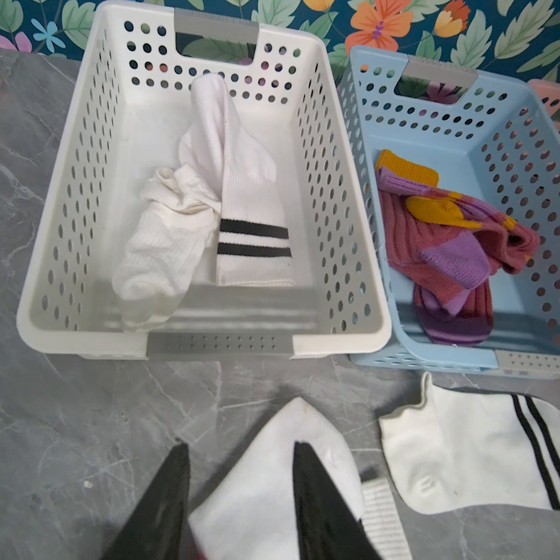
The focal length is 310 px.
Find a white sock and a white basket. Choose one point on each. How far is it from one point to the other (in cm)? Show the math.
White sock: at (472, 450), depth: about 25.2 cm
White basket: at (129, 119), depth: about 32.8 cm
Gap across the image: about 41.8 cm
Depth gap = 32.8 - 25.2 = 7.6 cm
Distance = sqrt(gap across the image^2 + depth gap^2) = sqrt(41.8^2 + 7.6^2) = 42.5 cm
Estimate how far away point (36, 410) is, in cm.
21.4
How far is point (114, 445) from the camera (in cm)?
21.3
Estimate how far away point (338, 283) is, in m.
0.249
